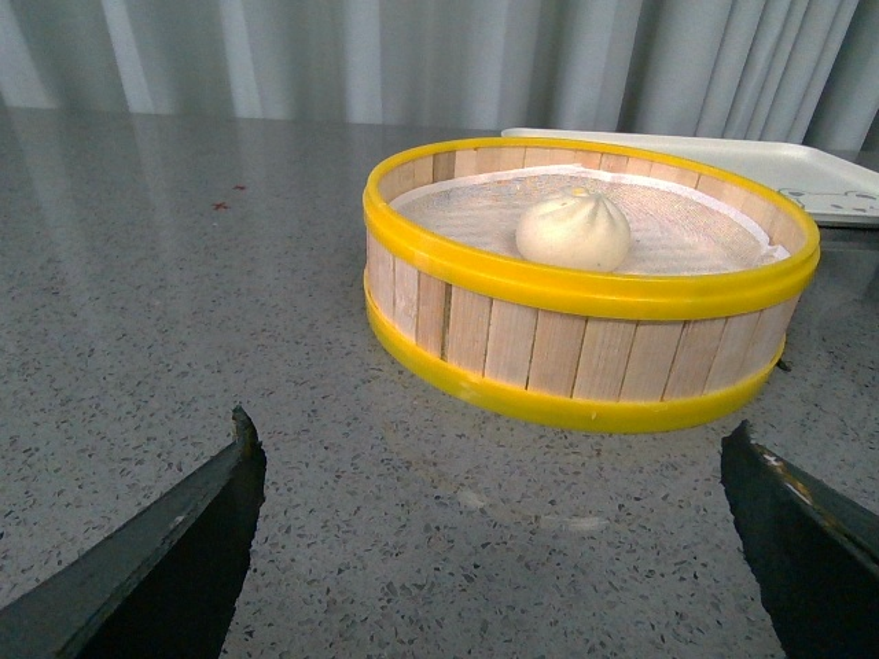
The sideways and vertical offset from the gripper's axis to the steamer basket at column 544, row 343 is 1.2 inches right and 1.3 inches down.
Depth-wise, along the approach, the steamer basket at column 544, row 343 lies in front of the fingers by 3.8 inches.
